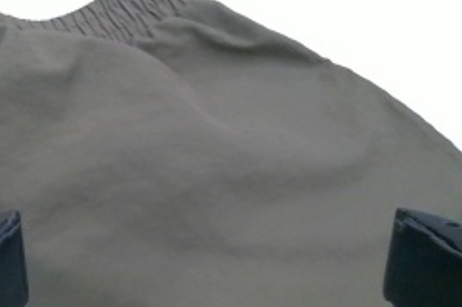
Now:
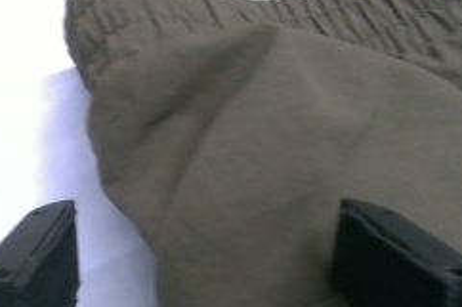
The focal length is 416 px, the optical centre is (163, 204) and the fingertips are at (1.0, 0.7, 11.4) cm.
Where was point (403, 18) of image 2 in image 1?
[133, 16]
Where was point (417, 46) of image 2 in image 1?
[140, 32]
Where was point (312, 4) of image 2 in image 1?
[78, 18]
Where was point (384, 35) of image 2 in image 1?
[122, 28]
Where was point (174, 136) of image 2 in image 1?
out of view
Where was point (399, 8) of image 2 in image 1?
[130, 11]
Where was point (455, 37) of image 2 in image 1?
[159, 23]
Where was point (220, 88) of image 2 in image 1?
out of view
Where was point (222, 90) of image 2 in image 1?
out of view
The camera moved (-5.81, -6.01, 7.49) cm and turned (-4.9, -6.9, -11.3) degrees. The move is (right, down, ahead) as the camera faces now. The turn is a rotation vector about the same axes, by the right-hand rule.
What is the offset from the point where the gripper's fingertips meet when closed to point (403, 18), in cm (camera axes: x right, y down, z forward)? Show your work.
Match in image 1: (133, 16)
Lens distortion: small
With the camera's turn undone = (133, 16) rotated by (4.9, 6.9, 11.3) degrees = (226, -27)
Shift in x = 226 - 403 = -177 px
Pixels from centre = 226 - 163 = 63 px
Depth = (focal length × move right - pixels from centre × move ahead) / shift = (416 × (-5.81) - 63 × 7.49) / (-177) = (-2416.96 - 471.87) / (-177) = -2888.83 / (-177) = 16.3 cm
Right of the camera = (x - centre x) × depth / focal length = (403 - 163) × 16.3 / 416 = 9.4 cm
Down from the camera = (y - centre y) × depth / focal length = (18 - 204) × 16.3 / 416 = -7.3 cm
From the fingertips = (right, down, depth) - fingertips = (9.4, -7.3, 16.3) - (1.0, 0.7, 11.4) = (8.4, -8.0, 4.9) cm
Between the fingers? no
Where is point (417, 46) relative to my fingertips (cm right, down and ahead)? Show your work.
Match in image 1: (140, 32)
Lens distortion: small
With the camera's turn undone = (140, 32) rotated by (4.9, 6.9, 11.3) degrees = (229, -8)
Shift in x = 229 - 417 = -188 px
Pixels from centre = 229 - 163 = 66 px
Depth = (focal length × move right - pixels from centre × move ahead) / shift = (416 × (-5.81) - 66 × 7.49) / (-188) = (-2416.96 - 494.34) / (-188) = -2911.3 / (-188) = 15.5 cm
Right of the camera = (x - centre x) × depth / focal length = (417 - 163) × 15.5 / 416 = 9.5 cm
Down from the camera = (y - centre y) × depth / focal length = (46 - 204) × 15.5 / 416 = -5.9 cm
From the fingertips = (right, down, depth) - fingertips = (9.5, -5.9, 15.5) - (1.0, 0.7, 11.4) = (8.5, -6.6, 4.1) cm
Between the fingers? no
